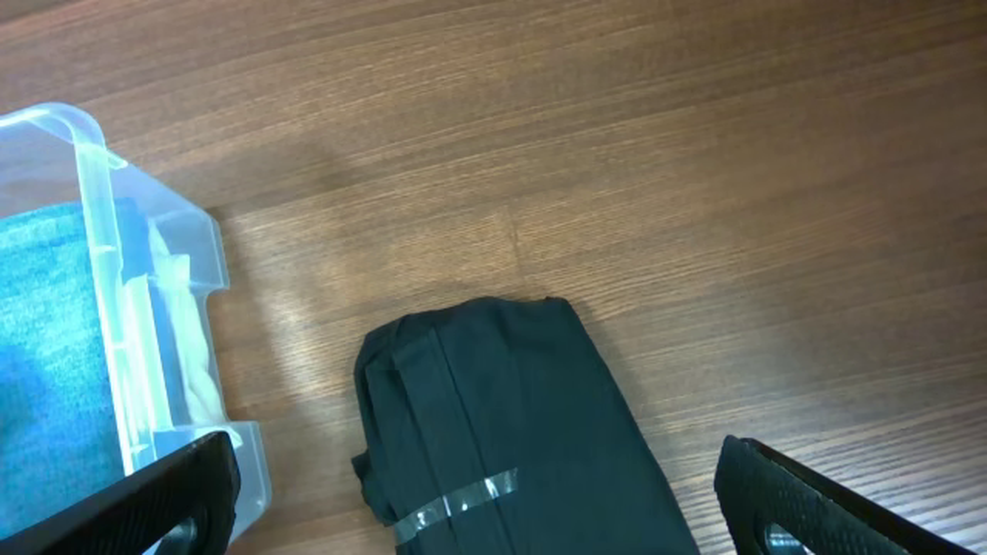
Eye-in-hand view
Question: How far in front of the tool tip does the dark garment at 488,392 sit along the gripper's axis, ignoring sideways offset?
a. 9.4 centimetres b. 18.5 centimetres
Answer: b

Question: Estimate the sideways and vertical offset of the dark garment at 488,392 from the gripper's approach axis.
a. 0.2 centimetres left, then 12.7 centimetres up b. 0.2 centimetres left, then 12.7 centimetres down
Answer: b

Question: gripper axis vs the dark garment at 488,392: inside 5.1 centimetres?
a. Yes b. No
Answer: b

